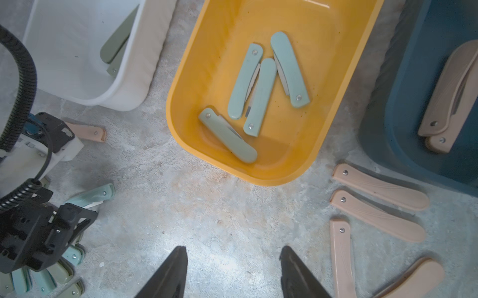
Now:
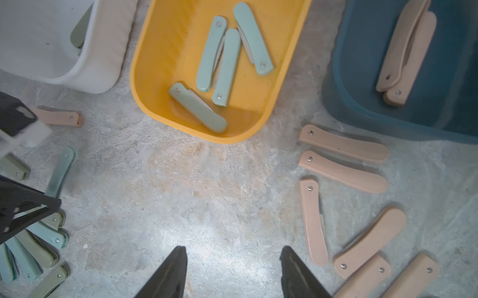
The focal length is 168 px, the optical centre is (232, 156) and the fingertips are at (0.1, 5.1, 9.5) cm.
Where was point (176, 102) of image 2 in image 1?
[205, 127]
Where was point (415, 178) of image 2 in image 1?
[454, 229]
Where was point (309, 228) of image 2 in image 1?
[338, 271]
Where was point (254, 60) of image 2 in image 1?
[289, 92]
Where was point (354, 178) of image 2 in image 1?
[390, 225]
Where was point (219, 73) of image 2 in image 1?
[252, 102]
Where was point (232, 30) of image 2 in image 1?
[268, 59]
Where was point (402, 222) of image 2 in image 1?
[439, 276]
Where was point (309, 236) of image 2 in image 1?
[338, 279]
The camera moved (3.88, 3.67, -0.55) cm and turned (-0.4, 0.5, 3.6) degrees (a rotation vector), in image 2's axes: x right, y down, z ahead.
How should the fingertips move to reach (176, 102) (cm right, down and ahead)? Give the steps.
In image 1: (205, 127)
Lens distortion: small
Corrected for the turn = (205, 127) rotated by (0.4, -0.5, -3.6) degrees = (202, 128)
Parallax in x = 202 − 176 = 26 px
Pixels from centre = 202 − 232 = -30 px
Depth = (focal length × move right − pixels from centre × move ahead) ÷ parallax = (168 × 3.88 − (-30) × (-0.55)) ÷ 26 = (651.84 − 16.5) ÷ 26 = 635.34 ÷ 26 = 24.4 cm
Right of the camera ≈ -8.1 cm
Down from the camera ≈ -7.4 cm
Offset = (right, down, depth) − fingertips = (-8.1, -7.4, 24.4) − (0.1, 5.1, 9.5) = (-8.2, -12.5, 14.9) cm
Between the fingers? no
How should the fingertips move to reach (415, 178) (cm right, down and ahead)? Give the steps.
In image 1: (454, 229)
Lens distortion: small
Corrected for the turn = (454, 229) rotated by (0.4, -0.5, -3.6) degrees = (453, 213)
Parallax in x = 453 − 415 = 38 px
Pixels from centre = 453 − 232 = 221 px
Depth = (focal length × move right − pixels from centre × move ahead) ÷ parallax = (168 × 3.88 − 221 × (-0.55)) ÷ 38 = (651.84 − (-121.55)) ÷ 38 = 773.39 ÷ 38 = 20.4 cm
Right of the camera ≈ 22.4 cm
Down from the camera ≈ 2.5 cm
Offset = (right, down, depth) − fingertips = (22.4, 2.5, 20.4) − (0.1, 5.1, 9.5) = (22.3, -2.6, 10.9) cm
Between the fingers? no
